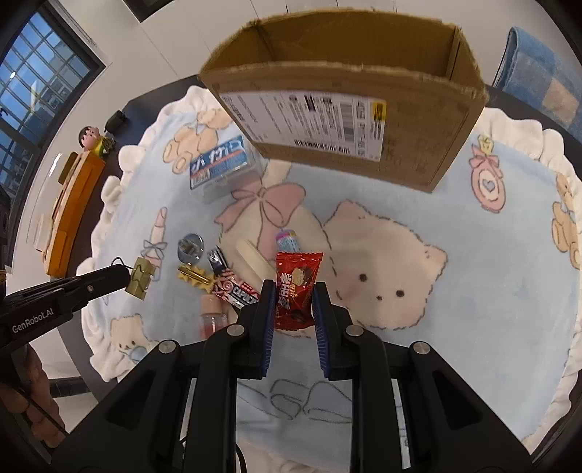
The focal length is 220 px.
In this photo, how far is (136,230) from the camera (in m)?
0.269

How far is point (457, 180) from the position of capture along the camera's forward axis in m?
0.167

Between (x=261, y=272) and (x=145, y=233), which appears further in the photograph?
(x=145, y=233)

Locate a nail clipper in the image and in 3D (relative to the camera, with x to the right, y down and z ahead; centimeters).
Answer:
(216, 260), at (-6.7, 2.3, 20.5)

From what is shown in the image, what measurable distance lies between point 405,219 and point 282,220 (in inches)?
4.39

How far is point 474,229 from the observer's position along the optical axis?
151mm

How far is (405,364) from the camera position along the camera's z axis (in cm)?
6.2

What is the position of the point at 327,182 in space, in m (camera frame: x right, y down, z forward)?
(0.037, -0.051, 0.206)

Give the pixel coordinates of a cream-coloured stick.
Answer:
(252,260)

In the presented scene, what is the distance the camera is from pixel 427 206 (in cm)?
17.2

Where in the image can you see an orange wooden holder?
(73,211)

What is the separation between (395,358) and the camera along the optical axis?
6.6 cm

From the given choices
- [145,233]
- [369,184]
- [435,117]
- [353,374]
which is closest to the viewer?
[353,374]

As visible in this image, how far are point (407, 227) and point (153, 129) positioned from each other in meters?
0.438

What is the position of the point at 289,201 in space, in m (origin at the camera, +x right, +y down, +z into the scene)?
(0.002, -0.033, 0.211)

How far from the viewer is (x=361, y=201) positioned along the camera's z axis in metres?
0.192

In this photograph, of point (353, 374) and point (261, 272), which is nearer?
point (353, 374)

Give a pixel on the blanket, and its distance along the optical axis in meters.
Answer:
(454, 226), 0.159 meters

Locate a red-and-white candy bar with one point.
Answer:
(236, 289)

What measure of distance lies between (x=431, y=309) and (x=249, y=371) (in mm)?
155

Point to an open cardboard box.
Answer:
[346,108]

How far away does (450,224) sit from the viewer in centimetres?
16.0

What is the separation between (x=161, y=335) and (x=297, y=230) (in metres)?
0.194
